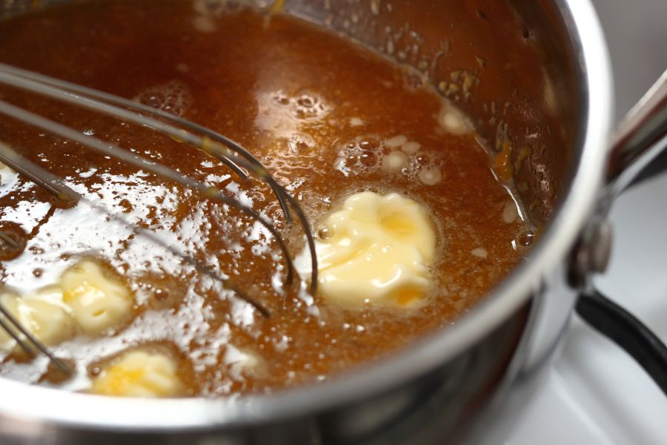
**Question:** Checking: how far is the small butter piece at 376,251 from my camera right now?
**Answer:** 10.8 inches from the camera.

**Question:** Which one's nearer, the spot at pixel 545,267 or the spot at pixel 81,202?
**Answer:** The spot at pixel 545,267, by the look of it.

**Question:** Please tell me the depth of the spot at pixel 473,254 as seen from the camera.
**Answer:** It's about 11.2 inches away.

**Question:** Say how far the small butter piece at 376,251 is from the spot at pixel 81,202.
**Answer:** About 2.8 inches.

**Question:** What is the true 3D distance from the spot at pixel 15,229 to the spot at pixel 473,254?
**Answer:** Looks like 4.2 inches.

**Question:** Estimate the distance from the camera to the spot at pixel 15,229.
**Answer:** The spot at pixel 15,229 sits about 11.1 inches away.

